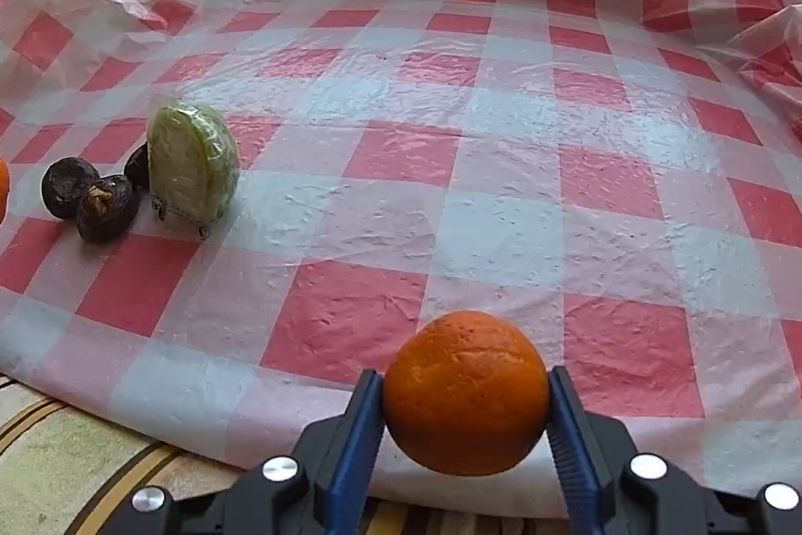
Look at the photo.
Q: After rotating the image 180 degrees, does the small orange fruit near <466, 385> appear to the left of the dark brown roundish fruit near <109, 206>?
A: yes
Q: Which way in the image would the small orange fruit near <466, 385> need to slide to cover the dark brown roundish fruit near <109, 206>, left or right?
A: left
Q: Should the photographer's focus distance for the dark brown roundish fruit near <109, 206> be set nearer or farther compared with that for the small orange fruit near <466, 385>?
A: farther
